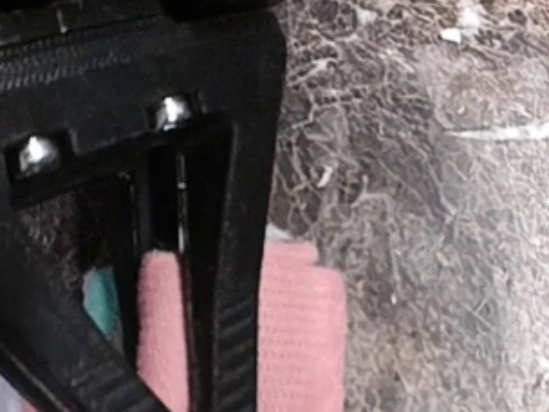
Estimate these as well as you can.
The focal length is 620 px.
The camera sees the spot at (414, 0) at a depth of 17.1 cm.
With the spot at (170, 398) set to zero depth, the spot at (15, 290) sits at -2.4 cm.
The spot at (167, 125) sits 8.7 cm from the camera.
